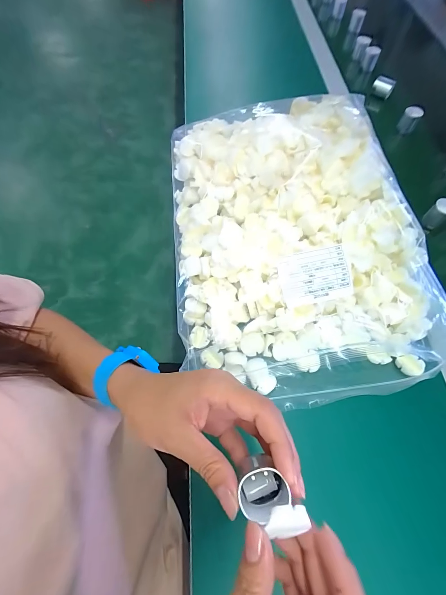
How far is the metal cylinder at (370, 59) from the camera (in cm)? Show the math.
Edges: (375, 45), (365, 72)
Actual size ~ 6.2 cm
Apparent size = sqrt((375 - 365)**2 + (72 - 45)**2) = 29 px
Focal length ~ 290 px
Depth = focal length * actual size / apparent size = 290 * 6.2 / 29 = 62.0 cm
